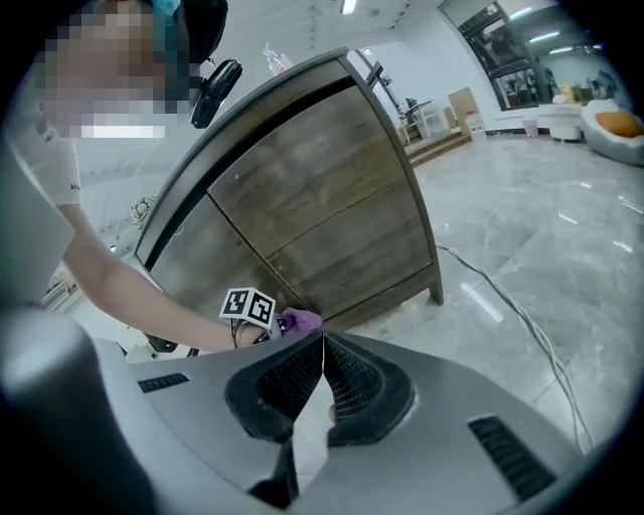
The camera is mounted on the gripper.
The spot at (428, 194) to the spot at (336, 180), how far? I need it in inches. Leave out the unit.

51.3

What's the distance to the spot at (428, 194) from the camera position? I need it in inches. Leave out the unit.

44.3

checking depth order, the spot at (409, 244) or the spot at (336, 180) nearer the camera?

spot at (336, 180)

